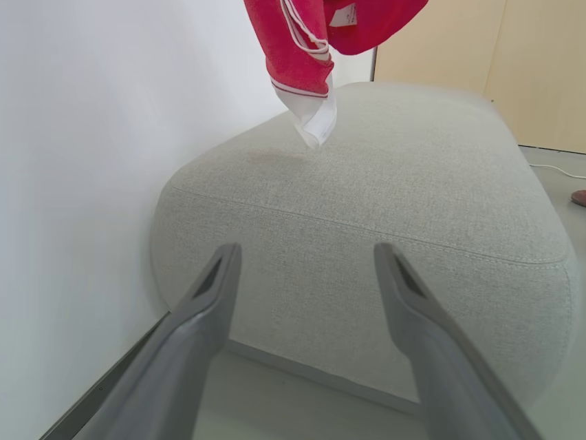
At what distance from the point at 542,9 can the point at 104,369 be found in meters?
1.962

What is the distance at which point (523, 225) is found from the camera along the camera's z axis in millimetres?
344

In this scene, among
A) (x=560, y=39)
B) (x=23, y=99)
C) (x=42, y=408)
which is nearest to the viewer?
(x=23, y=99)

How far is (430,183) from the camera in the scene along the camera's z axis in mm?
398

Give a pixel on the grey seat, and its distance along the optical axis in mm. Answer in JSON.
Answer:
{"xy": [391, 194], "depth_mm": 388}

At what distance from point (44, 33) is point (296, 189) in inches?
12.41

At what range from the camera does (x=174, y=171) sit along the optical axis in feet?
1.881

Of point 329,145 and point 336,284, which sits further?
point 329,145

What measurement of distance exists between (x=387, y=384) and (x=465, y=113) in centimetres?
57.1

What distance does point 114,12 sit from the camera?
40.3 cm

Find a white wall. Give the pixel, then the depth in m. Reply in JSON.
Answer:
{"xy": [12, 173], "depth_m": 0.357}

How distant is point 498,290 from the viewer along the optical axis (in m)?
0.325

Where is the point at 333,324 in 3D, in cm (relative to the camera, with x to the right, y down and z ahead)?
(5.1, 12.7, 41.0)

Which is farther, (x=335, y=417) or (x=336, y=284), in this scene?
(x=335, y=417)

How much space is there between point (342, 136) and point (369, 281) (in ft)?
0.856

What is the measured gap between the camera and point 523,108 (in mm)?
1515

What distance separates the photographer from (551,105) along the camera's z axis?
146.0 centimetres

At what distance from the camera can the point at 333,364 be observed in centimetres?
44.7

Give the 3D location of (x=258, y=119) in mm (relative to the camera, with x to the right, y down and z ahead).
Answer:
(-76, -230, 767)
